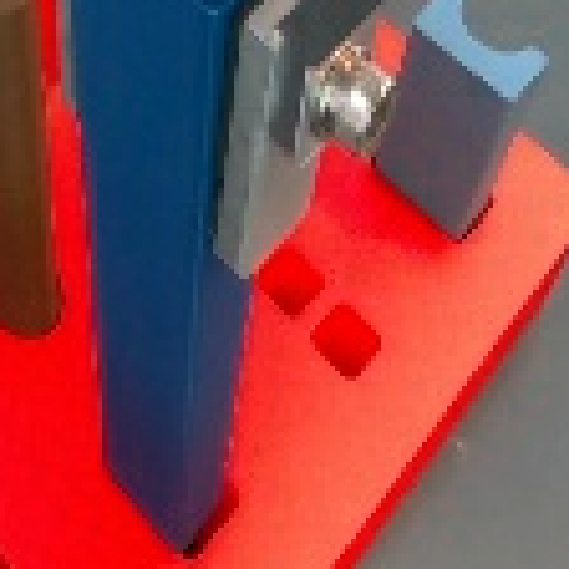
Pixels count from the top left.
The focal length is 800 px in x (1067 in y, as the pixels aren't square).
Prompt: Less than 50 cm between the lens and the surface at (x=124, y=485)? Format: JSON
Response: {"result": true}

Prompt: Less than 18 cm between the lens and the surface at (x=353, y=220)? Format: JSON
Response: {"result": false}

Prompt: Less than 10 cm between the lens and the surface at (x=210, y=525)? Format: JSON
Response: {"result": false}

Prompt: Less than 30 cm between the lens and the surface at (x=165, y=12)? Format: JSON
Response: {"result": true}

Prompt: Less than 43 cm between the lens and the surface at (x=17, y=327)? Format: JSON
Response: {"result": true}

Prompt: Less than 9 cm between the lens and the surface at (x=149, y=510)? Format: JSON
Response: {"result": false}

